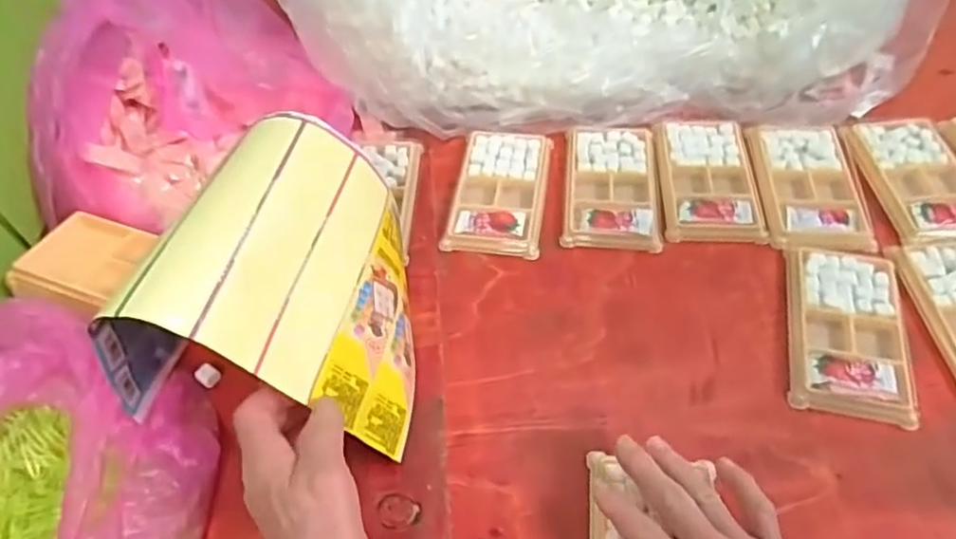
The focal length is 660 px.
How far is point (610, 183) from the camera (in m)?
0.559
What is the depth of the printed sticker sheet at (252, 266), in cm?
43.1
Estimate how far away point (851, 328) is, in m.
0.467
